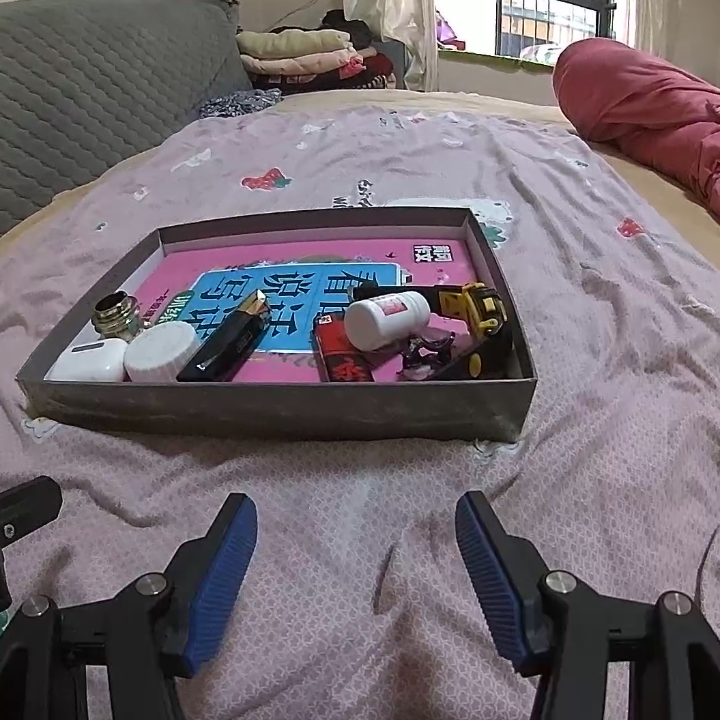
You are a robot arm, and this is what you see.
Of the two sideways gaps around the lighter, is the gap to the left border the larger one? no
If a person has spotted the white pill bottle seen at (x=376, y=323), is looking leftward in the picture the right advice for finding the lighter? yes
